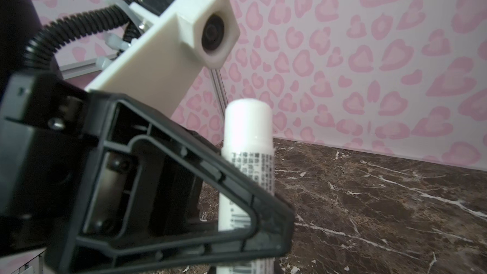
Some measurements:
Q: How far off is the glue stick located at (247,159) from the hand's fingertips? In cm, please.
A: Around 5.3 cm
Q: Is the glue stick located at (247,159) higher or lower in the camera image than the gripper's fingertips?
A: Higher
